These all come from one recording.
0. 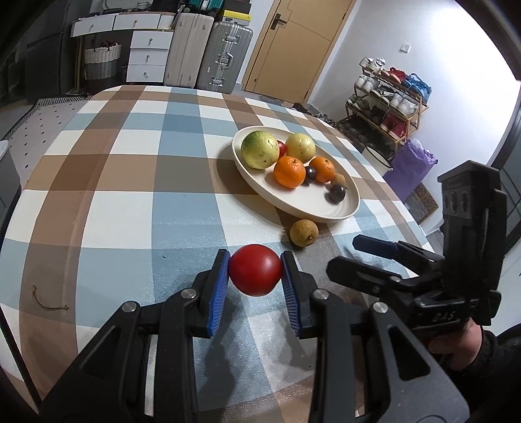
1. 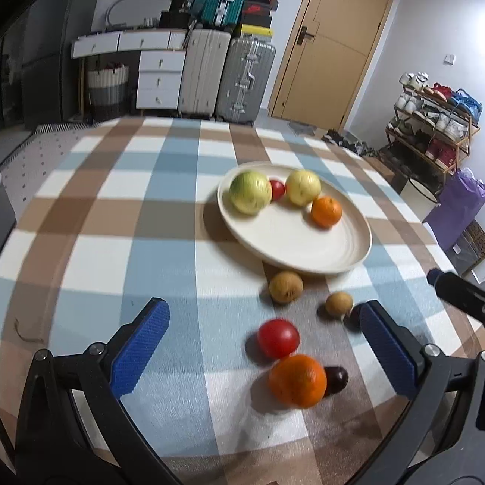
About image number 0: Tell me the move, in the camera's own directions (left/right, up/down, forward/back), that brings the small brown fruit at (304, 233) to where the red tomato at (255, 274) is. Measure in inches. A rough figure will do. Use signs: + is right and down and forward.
[-2, 0, -3]
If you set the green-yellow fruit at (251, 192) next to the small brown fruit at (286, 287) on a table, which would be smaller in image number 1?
small brown fruit
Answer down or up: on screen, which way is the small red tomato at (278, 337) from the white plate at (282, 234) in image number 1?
down
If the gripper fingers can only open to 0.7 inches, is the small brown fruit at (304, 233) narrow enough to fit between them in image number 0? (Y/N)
N.
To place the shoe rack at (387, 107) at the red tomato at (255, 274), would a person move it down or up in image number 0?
down
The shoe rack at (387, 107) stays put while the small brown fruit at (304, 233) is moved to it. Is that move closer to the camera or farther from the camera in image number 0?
farther
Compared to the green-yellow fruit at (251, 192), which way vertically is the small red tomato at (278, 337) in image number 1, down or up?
down
